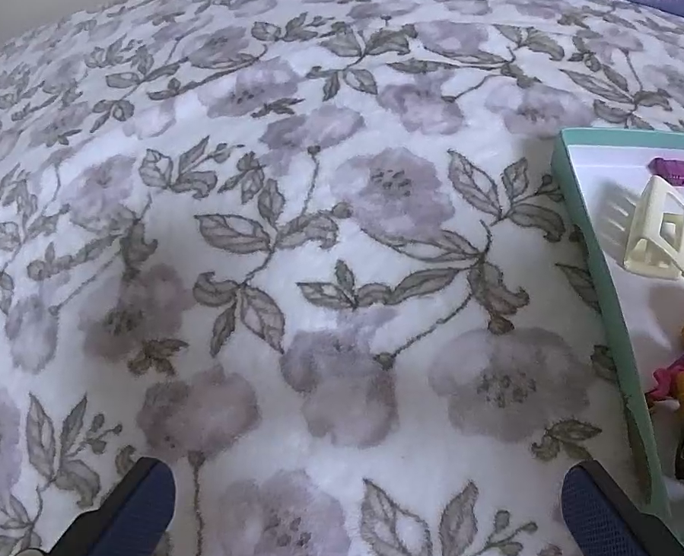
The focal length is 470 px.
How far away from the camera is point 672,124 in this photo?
0.28 m

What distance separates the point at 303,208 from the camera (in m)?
0.27

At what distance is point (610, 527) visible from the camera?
0.07 meters

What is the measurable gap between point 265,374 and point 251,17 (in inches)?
14.53

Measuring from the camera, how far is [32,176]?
1.107ft

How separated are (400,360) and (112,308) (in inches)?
6.68

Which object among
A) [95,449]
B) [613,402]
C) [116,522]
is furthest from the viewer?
[95,449]

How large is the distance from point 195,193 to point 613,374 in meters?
0.27

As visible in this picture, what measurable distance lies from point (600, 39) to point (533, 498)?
38.7cm

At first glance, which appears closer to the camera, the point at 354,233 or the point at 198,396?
the point at 198,396

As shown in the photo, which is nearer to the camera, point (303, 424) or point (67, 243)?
point (303, 424)

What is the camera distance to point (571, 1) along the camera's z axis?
0.38 metres

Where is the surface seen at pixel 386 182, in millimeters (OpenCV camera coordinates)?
(26, -57, 273)

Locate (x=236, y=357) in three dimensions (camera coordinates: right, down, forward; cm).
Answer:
(-5.3, 3.9, 22.7)

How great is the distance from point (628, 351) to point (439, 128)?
18.4 cm

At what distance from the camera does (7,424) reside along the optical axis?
22.3 cm

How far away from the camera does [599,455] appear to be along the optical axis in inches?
7.02

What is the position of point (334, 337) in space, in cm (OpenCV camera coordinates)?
(-0.4, 2.9, 22.7)

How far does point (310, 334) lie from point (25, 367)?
186 mm

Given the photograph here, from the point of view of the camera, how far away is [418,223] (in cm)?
25.5

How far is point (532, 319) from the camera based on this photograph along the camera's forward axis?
21.8 centimetres

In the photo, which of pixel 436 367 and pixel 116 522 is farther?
pixel 436 367

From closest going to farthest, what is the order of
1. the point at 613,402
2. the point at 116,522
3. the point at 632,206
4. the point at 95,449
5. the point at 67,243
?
1. the point at 116,522
2. the point at 613,402
3. the point at 95,449
4. the point at 632,206
5. the point at 67,243
